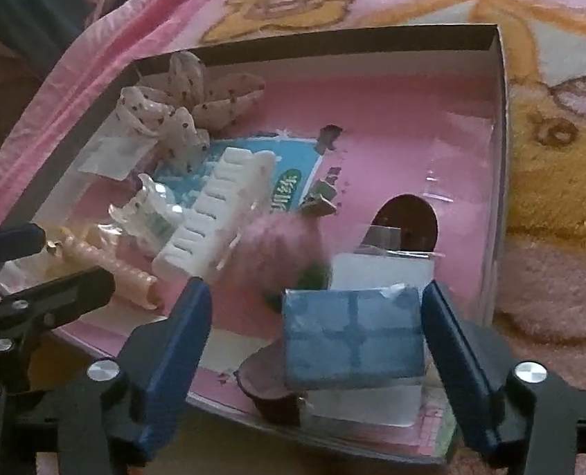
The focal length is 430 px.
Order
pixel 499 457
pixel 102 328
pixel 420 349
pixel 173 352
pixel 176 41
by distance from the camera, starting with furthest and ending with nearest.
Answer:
pixel 176 41 > pixel 102 328 > pixel 420 349 > pixel 173 352 > pixel 499 457

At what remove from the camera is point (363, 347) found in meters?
0.119

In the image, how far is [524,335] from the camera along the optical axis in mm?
149

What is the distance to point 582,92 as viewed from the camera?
0.199 m

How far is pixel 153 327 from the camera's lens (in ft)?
0.313

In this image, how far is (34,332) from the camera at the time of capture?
0.131m

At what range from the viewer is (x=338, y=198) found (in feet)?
0.696

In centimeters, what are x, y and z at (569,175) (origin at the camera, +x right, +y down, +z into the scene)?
(13.6, -2.7, 17.7)

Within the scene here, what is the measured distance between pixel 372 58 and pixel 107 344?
23.2cm

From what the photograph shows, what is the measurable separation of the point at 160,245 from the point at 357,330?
0.137 m

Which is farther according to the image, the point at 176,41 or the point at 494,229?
the point at 176,41

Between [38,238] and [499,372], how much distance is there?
24.7 cm

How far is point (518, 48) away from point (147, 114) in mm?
260

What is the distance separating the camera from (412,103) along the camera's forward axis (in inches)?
9.25

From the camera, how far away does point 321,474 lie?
14.4 centimetres

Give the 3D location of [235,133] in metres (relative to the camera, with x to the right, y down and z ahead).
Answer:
(-0.038, -0.067, 0.270)

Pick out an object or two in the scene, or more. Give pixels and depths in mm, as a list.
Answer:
- small blue box [355, 337]: 120 mm
- pink fluffy pom [279, 247]: 170 mm

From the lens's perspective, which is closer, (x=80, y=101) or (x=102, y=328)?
(x=102, y=328)
